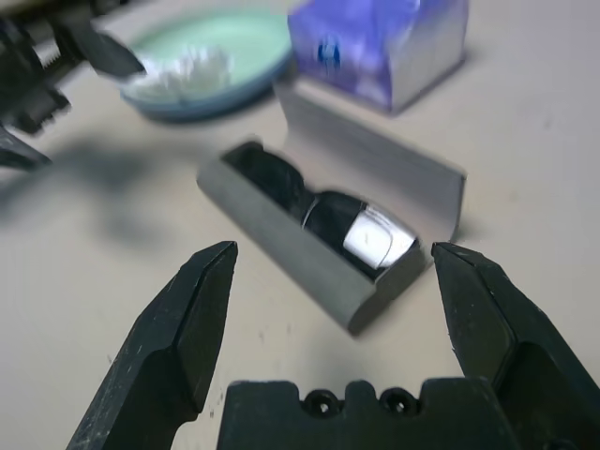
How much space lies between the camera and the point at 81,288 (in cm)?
22.8

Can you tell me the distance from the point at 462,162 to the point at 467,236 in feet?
0.205

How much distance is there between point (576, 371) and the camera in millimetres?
69

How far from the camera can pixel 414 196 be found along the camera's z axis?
8.00 inches

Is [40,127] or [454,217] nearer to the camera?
[454,217]

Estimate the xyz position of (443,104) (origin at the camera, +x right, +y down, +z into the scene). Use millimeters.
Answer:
(116, -93, 289)

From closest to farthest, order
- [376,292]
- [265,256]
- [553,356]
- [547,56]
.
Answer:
[553,356], [376,292], [265,256], [547,56]

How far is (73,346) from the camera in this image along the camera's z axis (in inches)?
7.95

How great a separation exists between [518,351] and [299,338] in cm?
12.1

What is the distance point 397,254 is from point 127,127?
291 millimetres

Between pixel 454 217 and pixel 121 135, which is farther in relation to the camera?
pixel 121 135

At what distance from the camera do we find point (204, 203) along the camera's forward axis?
0.260 meters

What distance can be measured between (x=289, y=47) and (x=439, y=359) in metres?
0.295

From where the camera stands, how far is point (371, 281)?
0.551 feet

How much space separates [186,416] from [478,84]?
1.039ft

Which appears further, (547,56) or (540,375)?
(547,56)

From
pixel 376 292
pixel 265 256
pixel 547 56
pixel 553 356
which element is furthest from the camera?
pixel 547 56

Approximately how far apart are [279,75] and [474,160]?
20.5 cm

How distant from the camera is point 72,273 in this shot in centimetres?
23.8

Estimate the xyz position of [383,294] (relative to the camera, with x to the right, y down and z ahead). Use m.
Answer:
(0.043, 0.035, 0.178)

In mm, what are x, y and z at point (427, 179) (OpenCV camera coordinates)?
(66, -22, 186)

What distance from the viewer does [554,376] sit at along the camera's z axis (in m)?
0.070

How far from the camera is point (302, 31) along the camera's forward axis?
0.310 meters
